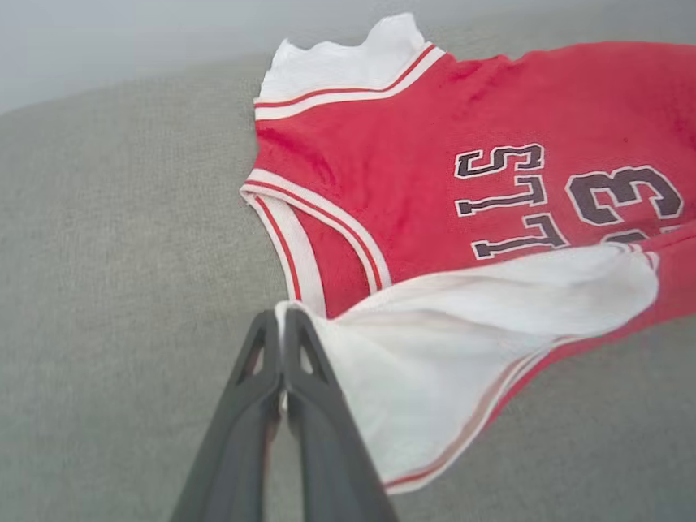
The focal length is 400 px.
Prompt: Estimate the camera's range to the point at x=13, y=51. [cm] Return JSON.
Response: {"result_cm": 40.9}

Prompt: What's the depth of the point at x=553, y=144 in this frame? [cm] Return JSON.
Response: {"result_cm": 31.6}

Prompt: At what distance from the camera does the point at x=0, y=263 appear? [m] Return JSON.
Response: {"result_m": 0.256}

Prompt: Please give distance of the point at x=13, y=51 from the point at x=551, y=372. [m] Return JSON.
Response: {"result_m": 0.626}

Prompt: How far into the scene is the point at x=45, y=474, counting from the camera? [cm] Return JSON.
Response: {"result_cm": 20.6}

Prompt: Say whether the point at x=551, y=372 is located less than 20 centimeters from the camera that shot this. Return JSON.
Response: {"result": false}

